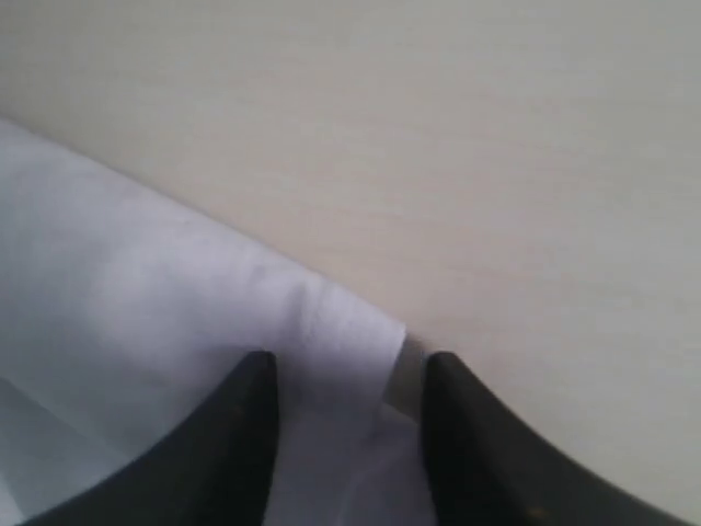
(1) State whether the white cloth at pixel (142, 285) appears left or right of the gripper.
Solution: left
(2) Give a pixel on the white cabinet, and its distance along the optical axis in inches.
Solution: No white cabinet in this image.
